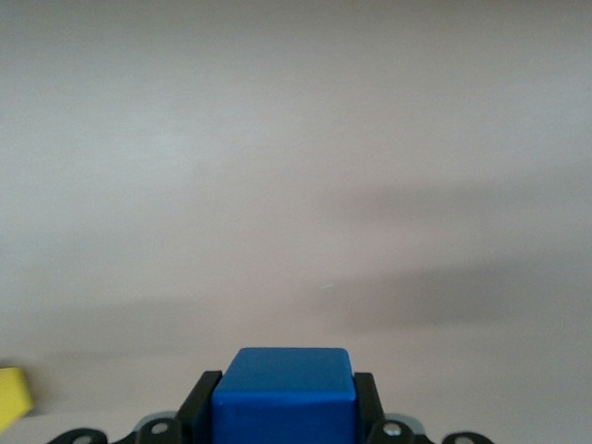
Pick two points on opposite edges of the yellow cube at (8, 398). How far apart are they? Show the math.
Real size ~ 5.5 cm
Edge pixels: (8, 368), (8, 425)
Size in the image = 425 - 368 = 57 px
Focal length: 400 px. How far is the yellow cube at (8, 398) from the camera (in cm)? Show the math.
Distance from the camera = focal length * real size / size in the image = 400 * 5.5 / 57 = 38.6 cm
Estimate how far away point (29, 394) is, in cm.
41.3
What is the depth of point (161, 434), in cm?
11.2
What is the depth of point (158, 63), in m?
0.34
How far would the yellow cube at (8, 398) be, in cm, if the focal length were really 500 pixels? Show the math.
Distance from the camera = focal length * real size / size in the image = 500 * 5.5 / 57 = 48.2 cm
